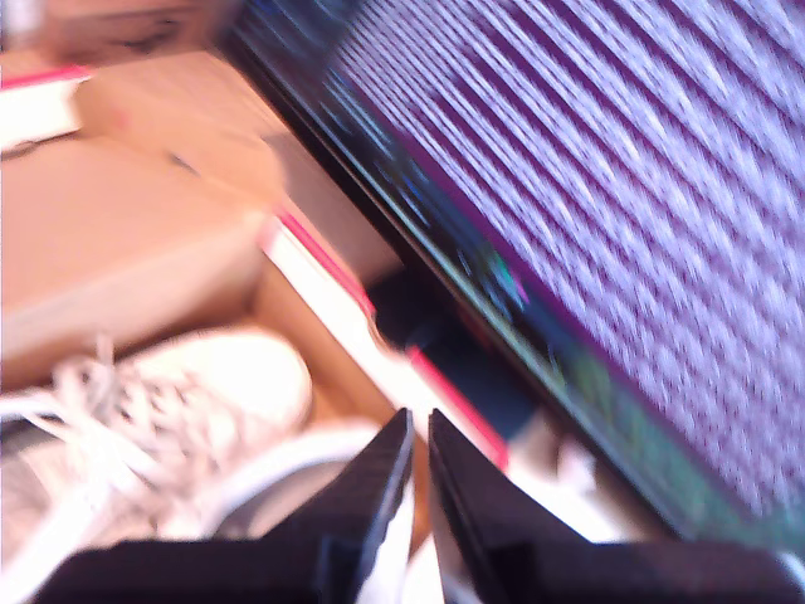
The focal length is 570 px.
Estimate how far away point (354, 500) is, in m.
0.089
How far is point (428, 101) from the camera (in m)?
0.330
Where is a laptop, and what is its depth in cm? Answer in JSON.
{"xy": [585, 164], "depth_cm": 28.8}
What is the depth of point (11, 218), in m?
0.316
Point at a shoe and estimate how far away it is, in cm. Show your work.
Location: (123, 439)
Opposite edges: (93, 359), (169, 518)
Size in pixels = √((169 - 93)² + (518 - 359)²) = 176 px
Physical size ≈ 8.7 cm
Distance = focal length × physical size / size in pixels = 570 × 8.7 / 176 = 28.2 cm
